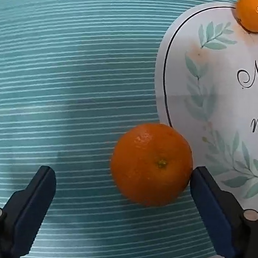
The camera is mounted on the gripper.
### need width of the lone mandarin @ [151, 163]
4.2 cm

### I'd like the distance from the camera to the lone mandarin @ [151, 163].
10.3 cm

